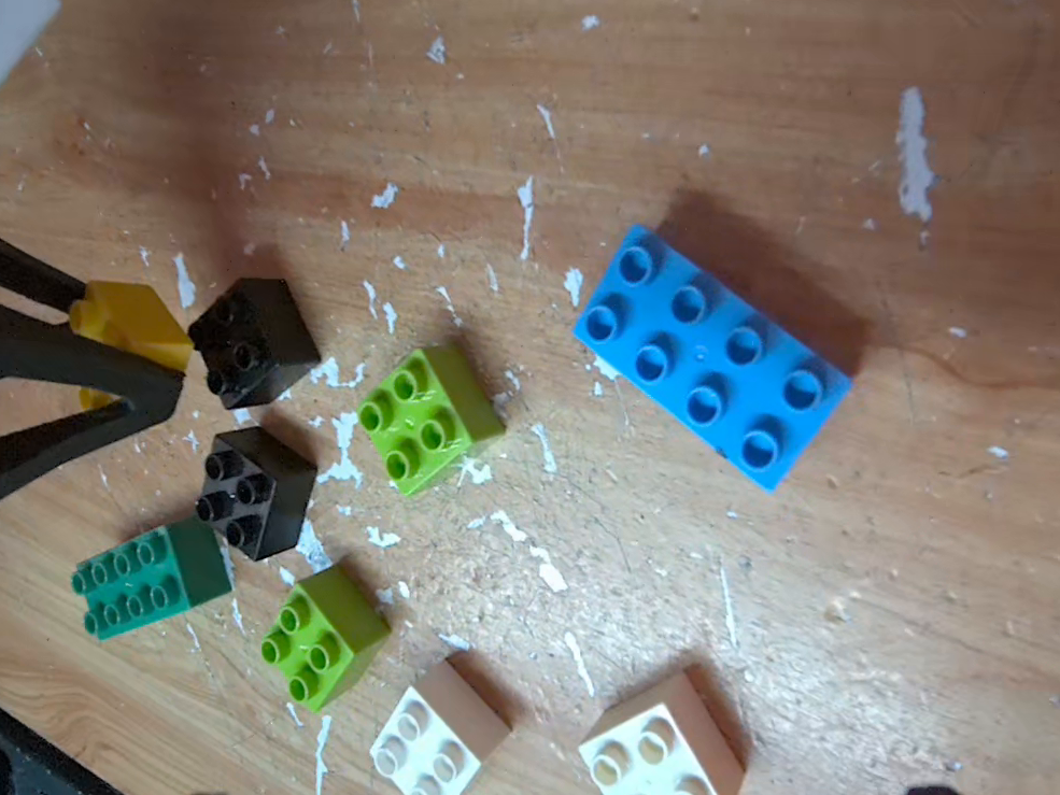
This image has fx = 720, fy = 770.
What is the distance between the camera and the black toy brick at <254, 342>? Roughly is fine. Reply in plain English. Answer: It's 24 cm away.
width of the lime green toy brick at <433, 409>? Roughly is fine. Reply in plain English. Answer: About 4 cm.
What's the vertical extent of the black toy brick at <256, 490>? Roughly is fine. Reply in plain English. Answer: Its top is 2 cm up.
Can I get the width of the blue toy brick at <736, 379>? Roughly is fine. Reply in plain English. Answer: Around 3 cm, I'd say.
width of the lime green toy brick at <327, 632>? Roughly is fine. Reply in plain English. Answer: I'd put it at 4 cm.
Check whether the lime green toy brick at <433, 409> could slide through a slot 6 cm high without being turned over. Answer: yes
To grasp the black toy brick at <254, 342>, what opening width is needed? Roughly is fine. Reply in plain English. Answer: The black toy brick at <254, 342>: about 4 cm.
